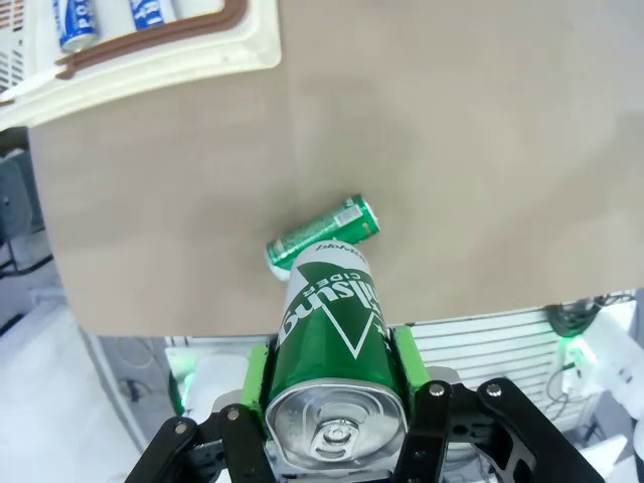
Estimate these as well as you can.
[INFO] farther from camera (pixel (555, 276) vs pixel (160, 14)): pixel (555, 276)
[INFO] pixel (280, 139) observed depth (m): 0.41
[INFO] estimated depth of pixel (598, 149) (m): 0.44
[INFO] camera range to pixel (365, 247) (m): 0.46
